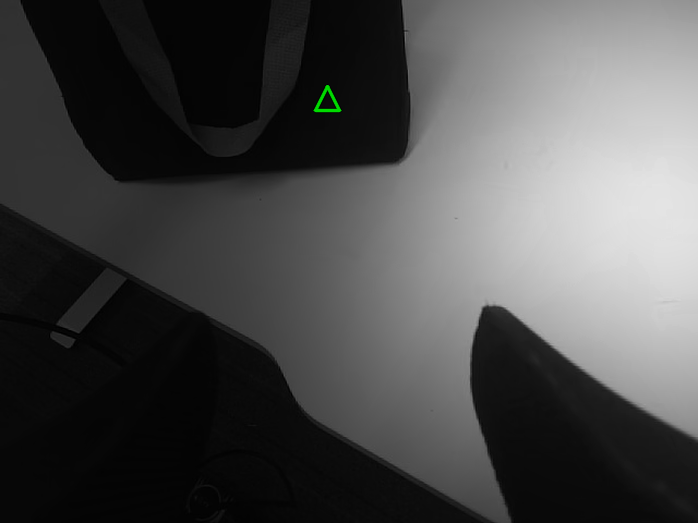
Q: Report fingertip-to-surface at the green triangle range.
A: 267 mm.
